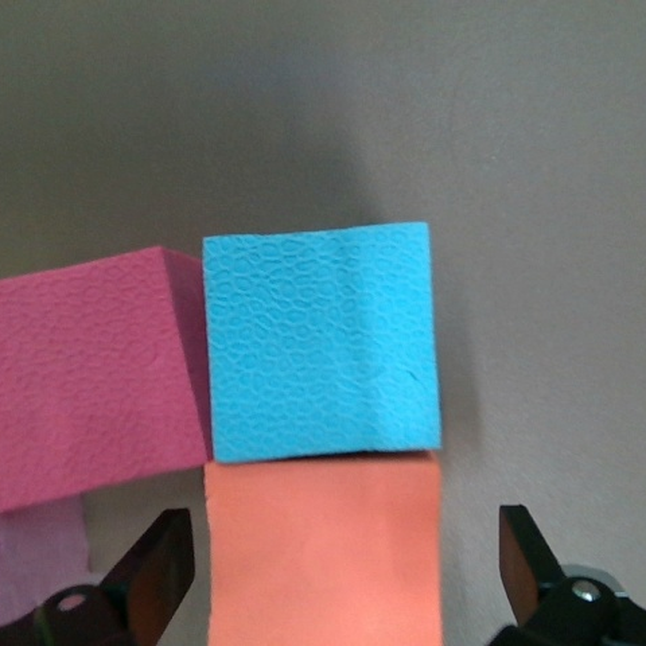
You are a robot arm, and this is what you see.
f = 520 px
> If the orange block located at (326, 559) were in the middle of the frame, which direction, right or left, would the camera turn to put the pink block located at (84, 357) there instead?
left
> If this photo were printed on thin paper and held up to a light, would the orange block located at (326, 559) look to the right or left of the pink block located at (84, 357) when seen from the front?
right
